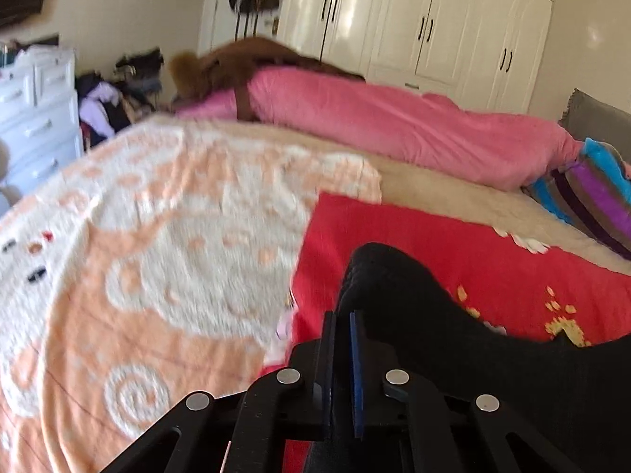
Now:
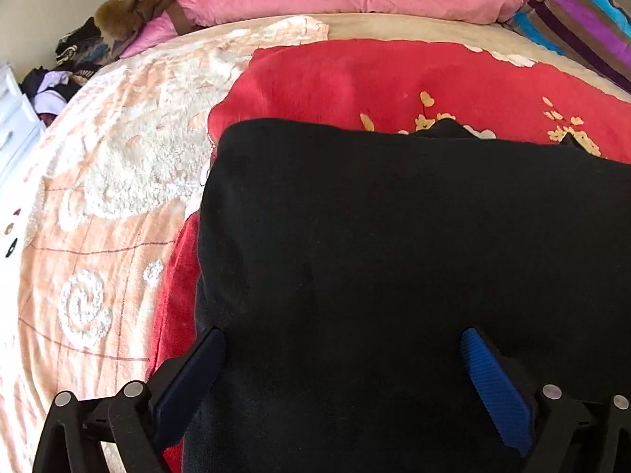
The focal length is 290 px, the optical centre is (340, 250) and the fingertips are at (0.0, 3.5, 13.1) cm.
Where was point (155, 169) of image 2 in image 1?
[226, 294]
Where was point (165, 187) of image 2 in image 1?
[240, 321]
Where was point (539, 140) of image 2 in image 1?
[539, 336]
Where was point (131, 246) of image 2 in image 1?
[203, 367]
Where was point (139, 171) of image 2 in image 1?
[208, 288]
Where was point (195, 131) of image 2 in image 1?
[266, 268]
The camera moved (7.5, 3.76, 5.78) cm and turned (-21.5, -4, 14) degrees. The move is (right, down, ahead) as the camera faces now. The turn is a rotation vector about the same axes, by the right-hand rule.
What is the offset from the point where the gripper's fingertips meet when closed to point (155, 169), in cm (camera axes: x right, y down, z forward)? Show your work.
Same point in image 1: (226, 294)
Lens distortion: too large to triangulate
Depth: about 21.3 cm
Right of the camera: about -16.6 cm
Down from the camera: about -7.3 cm
From the fingertips = (right, down, depth) - fingertips = (-16.6, -7.3, 21.3) - (0.0, 3.5, 13.1) = (-16.6, -10.8, 8.2) cm
Between the fingers? no
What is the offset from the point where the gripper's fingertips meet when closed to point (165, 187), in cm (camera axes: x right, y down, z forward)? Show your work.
Same point in image 1: (240, 321)
Lens distortion: too large to triangulate
Depth: about 20.0 cm
Right of the camera: about -14.1 cm
Down from the camera: about -5.1 cm
From the fingertips = (right, down, depth) - fingertips = (-14.1, -5.1, 20.0) - (0.0, 3.5, 13.1) = (-14.1, -8.6, 6.9) cm
Between the fingers? no
